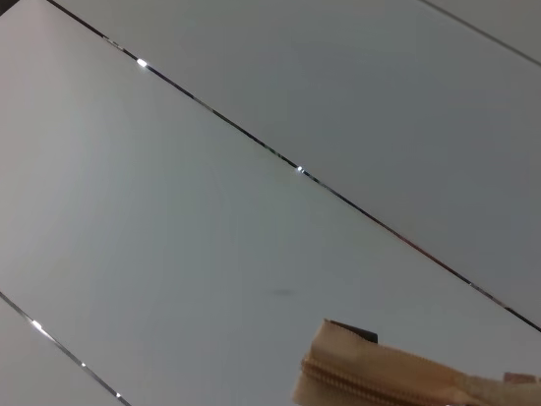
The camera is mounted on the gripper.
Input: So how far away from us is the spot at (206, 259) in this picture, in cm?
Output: Around 83.2 cm.
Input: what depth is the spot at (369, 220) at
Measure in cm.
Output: Looks like 85.1 cm.
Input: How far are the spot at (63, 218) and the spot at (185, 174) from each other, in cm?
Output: Roughly 18.5 cm in a straight line.
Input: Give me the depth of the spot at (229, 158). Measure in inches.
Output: About 35.1 in.
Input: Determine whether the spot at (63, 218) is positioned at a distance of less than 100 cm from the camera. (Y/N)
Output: Y
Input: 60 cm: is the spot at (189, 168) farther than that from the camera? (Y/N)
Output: Y
